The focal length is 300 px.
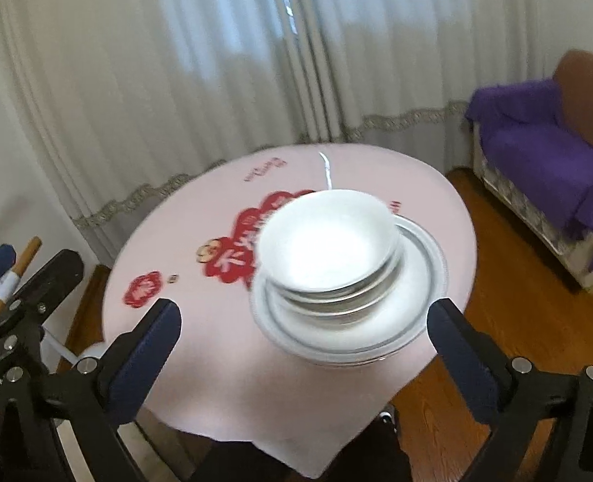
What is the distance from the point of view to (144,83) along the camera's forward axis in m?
1.033

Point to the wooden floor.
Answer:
(528,309)

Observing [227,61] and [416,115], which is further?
[416,115]

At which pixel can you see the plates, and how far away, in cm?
[357, 323], 28.0 cm

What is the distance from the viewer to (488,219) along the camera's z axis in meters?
1.220

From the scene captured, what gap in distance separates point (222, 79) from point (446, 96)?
3.404 ft

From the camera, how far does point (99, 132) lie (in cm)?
112.7

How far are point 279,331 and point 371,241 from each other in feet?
0.424

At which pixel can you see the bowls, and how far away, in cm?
(333, 245), 25.2 cm

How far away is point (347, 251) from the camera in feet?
0.804

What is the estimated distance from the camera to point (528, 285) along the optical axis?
0.919m

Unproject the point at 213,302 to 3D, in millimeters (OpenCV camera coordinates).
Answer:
(-104, 79, 364)

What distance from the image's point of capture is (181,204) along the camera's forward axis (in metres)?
0.576

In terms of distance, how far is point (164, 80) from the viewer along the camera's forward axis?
1.038 metres

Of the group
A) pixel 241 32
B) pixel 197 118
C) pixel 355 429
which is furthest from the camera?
pixel 197 118

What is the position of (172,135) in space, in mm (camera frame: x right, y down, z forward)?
(-552, -457, 1190)

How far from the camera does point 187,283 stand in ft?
1.317

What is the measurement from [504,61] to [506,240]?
90.5 cm

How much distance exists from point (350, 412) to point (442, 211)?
0.283 meters

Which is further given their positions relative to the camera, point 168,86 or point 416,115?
point 416,115
